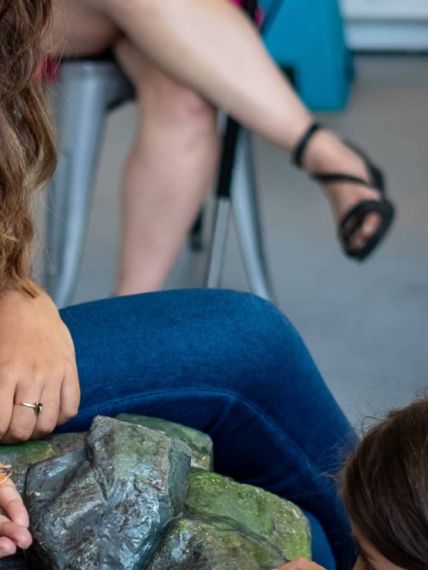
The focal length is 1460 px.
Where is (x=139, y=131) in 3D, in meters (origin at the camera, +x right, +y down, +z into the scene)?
(-0.12, -0.25, 2.37)

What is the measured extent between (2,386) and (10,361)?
29mm

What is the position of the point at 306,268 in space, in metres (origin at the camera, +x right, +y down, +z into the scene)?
(0.19, -0.03, 2.94)

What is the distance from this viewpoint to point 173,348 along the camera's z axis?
1.33 metres

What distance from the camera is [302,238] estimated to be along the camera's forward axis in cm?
310

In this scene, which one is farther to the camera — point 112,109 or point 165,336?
point 112,109

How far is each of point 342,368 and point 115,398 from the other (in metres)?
1.25

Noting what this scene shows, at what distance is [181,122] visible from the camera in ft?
7.69

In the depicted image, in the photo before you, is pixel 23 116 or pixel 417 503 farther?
pixel 23 116

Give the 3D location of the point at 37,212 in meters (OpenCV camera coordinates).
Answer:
(-0.30, -0.12, 2.49)

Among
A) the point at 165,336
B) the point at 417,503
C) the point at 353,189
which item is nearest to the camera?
the point at 417,503

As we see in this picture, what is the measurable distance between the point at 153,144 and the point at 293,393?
106 centimetres

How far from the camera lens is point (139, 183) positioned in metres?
2.39

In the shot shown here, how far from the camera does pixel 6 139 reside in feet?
4.14

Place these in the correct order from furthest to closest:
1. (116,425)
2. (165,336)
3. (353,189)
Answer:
(353,189), (165,336), (116,425)

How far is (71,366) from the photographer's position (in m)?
1.26

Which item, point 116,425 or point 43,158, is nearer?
point 116,425

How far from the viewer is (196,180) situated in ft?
7.86

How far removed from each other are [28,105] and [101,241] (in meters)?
1.77

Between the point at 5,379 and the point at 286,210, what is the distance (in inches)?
82.7

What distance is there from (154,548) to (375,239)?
3.79 ft

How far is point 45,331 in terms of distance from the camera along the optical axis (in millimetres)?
1274

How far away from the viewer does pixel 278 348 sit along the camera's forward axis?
1.37m
